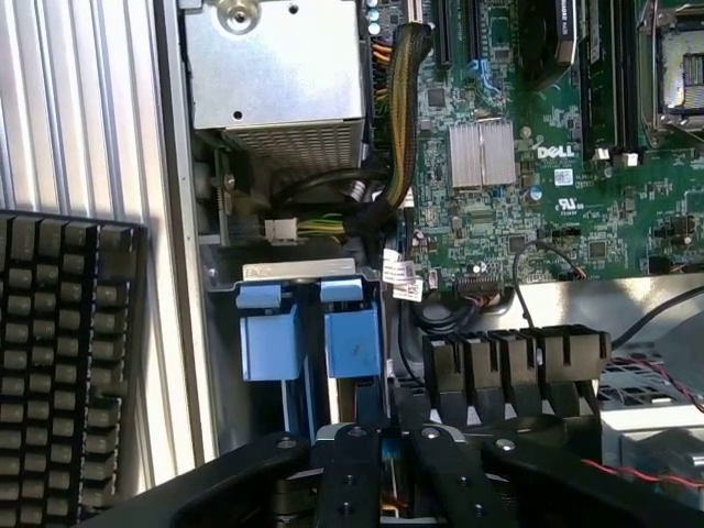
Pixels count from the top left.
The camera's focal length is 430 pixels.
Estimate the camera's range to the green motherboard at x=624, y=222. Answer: 31.0 centimeters
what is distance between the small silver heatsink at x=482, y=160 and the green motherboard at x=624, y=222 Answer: 11.5 centimeters
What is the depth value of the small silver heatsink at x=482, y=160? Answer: 29.8 centimeters
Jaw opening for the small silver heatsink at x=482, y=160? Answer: 4.4 centimeters
